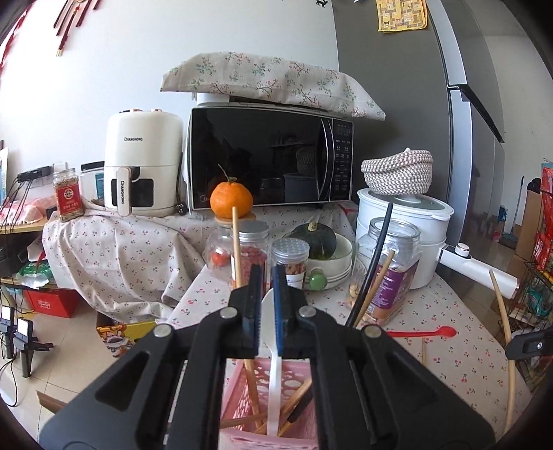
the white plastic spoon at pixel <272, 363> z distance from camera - 5.3in
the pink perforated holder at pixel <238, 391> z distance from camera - 4.8in
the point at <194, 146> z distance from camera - 17.3in
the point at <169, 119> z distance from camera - 18.9in
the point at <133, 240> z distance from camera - 17.5in
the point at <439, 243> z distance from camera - 12.3in
